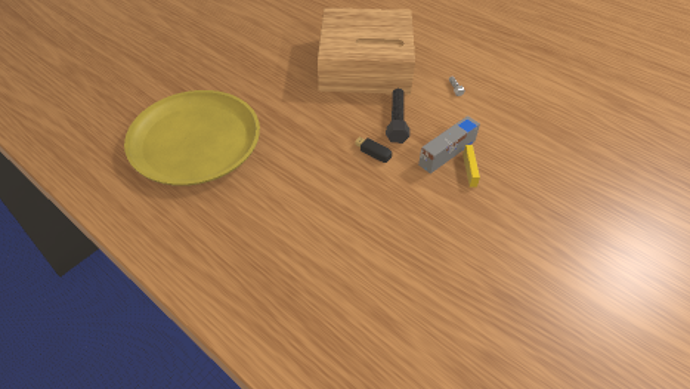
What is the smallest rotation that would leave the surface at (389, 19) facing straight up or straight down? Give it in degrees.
~0 deg.

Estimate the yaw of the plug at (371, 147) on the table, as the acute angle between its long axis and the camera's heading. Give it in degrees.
~55 deg.

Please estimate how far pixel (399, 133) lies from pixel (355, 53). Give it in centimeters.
~12.7 centimetres.

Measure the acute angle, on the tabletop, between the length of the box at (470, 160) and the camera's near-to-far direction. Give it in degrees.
~1 deg.

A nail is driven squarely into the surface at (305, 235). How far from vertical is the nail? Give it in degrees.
~0 deg.

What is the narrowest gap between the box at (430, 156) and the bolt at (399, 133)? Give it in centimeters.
~3.2 centimetres.

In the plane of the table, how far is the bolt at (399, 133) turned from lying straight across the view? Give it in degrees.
~86 deg.

